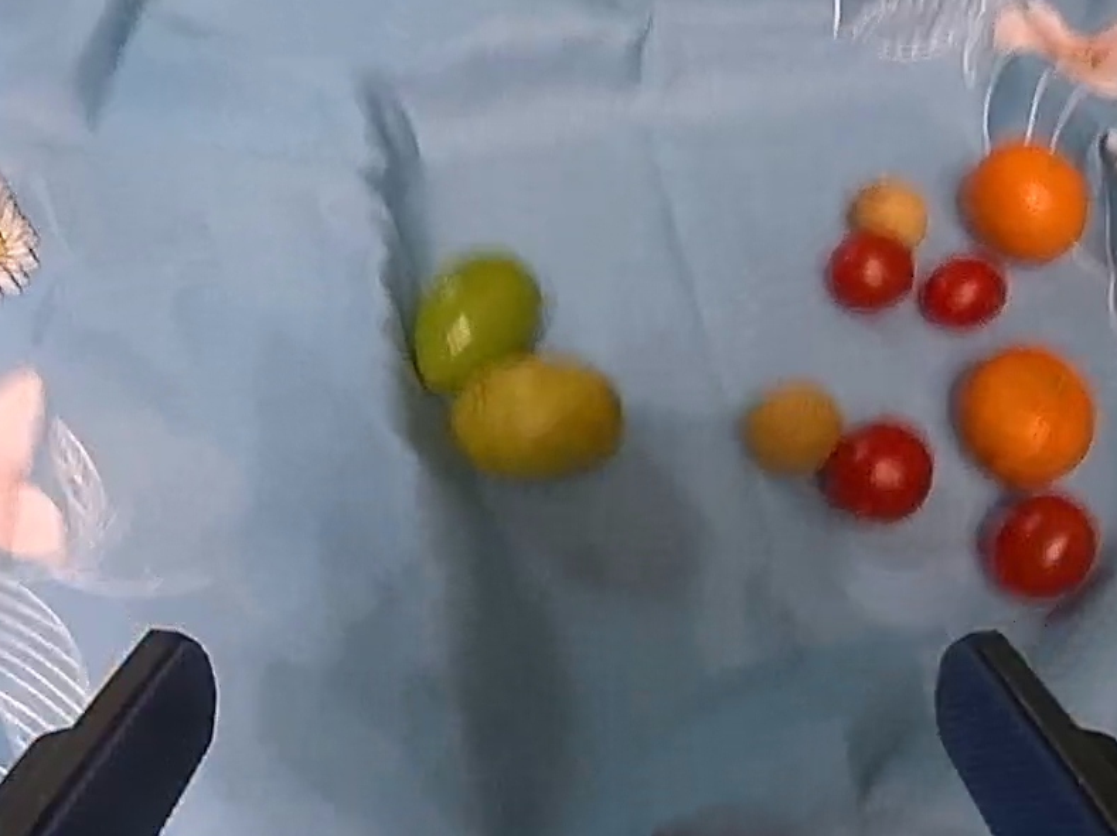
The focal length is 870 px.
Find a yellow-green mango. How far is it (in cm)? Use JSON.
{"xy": [538, 418], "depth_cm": 22.0}
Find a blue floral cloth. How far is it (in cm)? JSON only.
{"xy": [585, 36], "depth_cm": 31.0}
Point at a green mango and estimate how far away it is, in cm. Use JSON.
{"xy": [479, 318], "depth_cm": 24.0}
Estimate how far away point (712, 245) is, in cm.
29.0
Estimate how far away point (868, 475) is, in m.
0.221
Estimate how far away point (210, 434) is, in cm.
24.1
